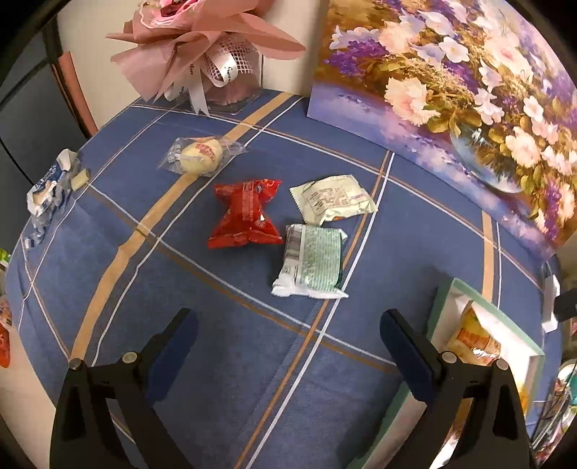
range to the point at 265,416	154mm
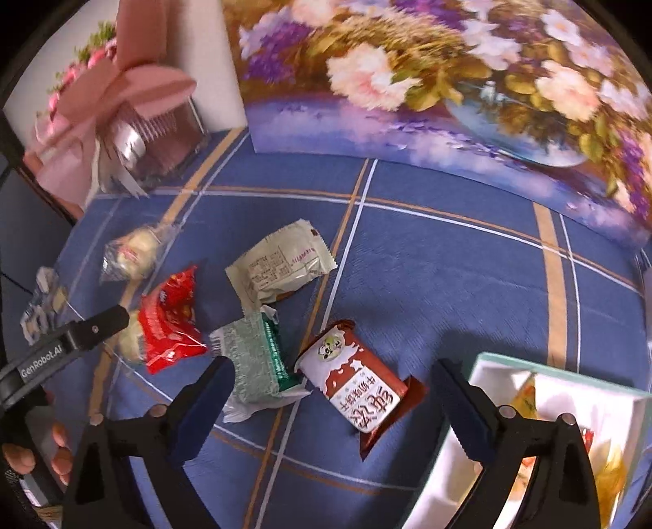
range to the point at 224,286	211mm
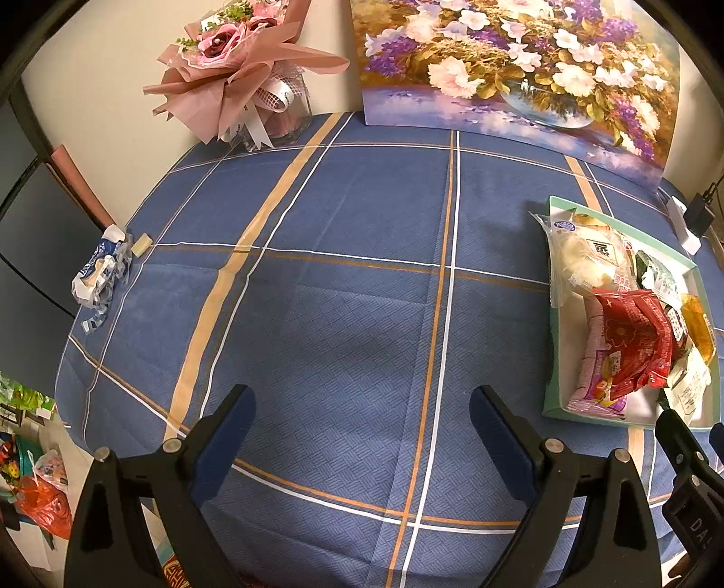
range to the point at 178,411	216mm
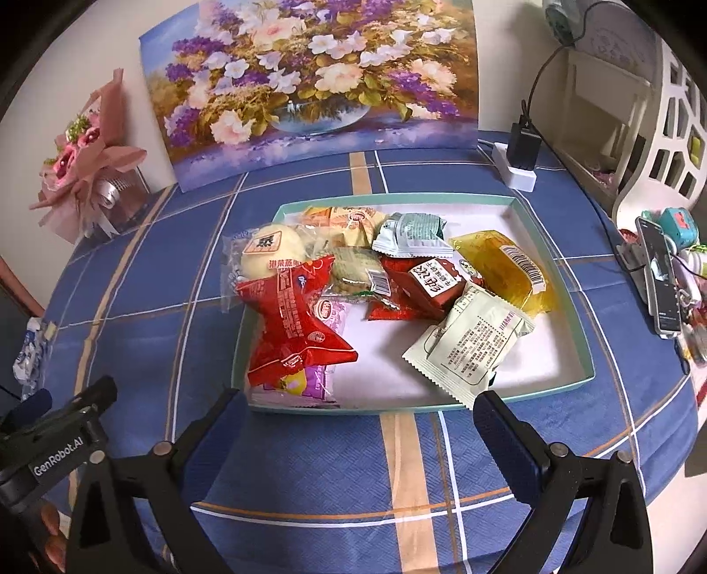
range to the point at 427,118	376mm
